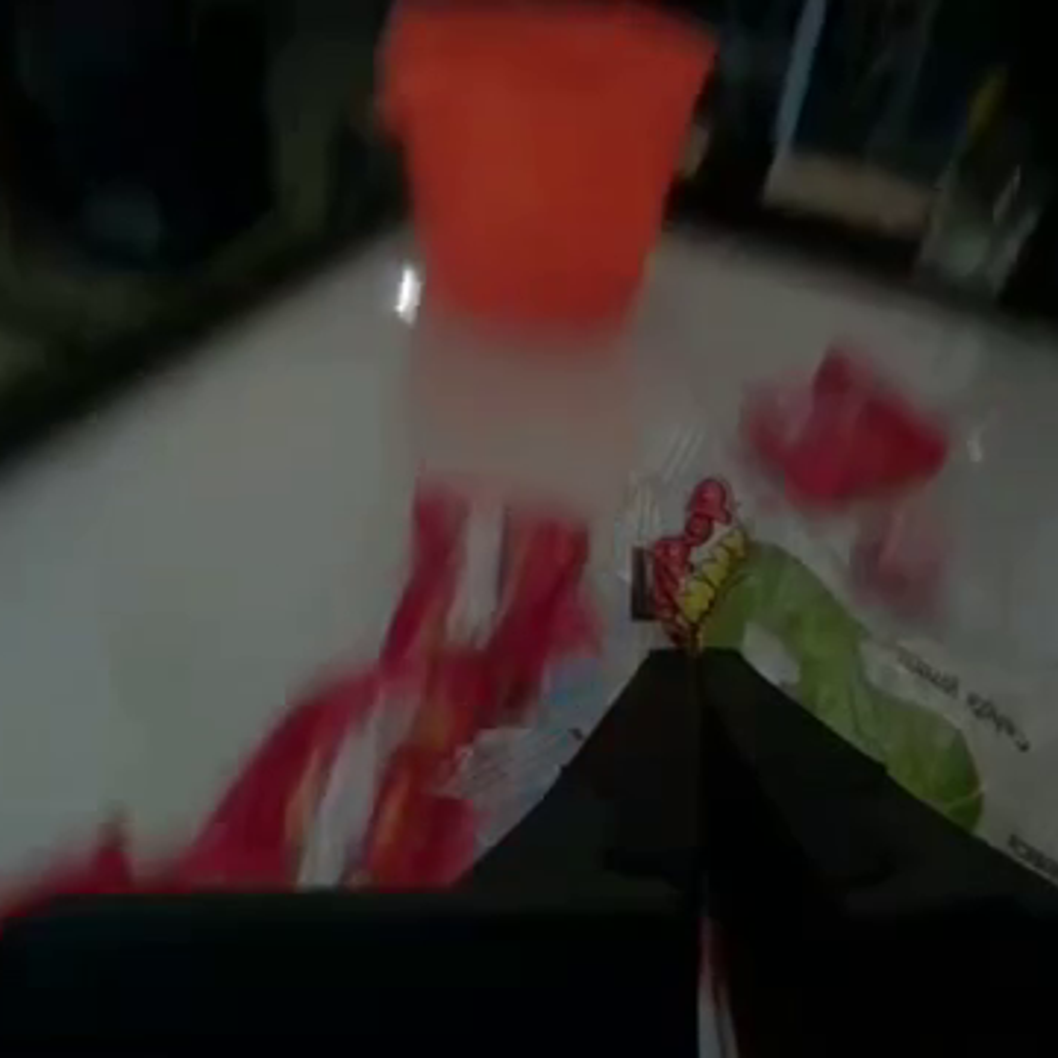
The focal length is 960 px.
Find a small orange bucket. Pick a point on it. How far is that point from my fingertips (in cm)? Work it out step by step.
Where the fingertips would meet: at (708, 704), depth ≈ 11.0 cm
Small orange bucket: at (539, 98), depth ≈ 37.0 cm
Forward = object depth − fingertip depth = 37.0 − 11.0 = 26.0 cm
Right of the fingertips ≈ -4.2 cm
Down from the fingertips ≈ -19.0 cm
Distance = √(forward² + right² + down²) = √(26.0² + (-4.2)² + (-19.0)²) = 32.5 cm
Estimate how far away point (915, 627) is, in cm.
32.7
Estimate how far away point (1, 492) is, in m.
0.321
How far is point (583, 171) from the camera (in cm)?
39.8
